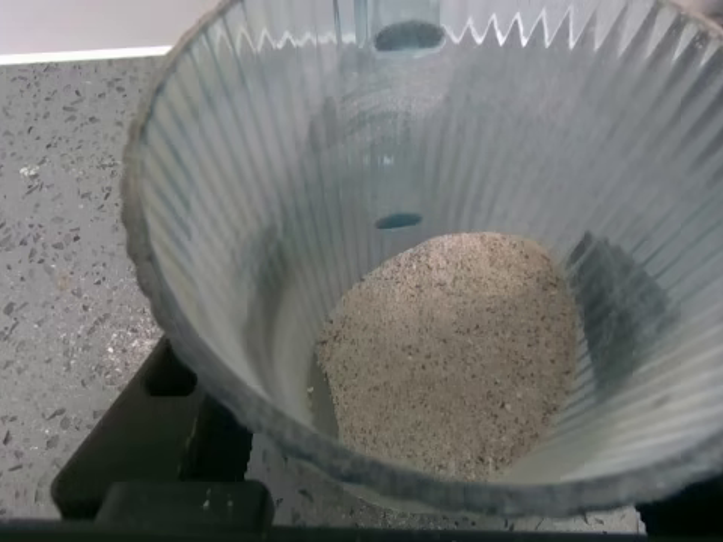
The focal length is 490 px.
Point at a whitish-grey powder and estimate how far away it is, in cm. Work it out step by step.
Location: (446, 344)
Opposite edges: (330, 319), (571, 379)
Apparent span = √((571 - 330)² + (379 - 319)²) = 248 px
True span ≈ 7.8 cm
Distance from the camera = focal length · true span / apparent span = 490 · 7.8 / 248 = 15.4 cm
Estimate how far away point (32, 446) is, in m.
0.142
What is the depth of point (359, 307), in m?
0.160
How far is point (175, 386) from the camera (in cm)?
8.0
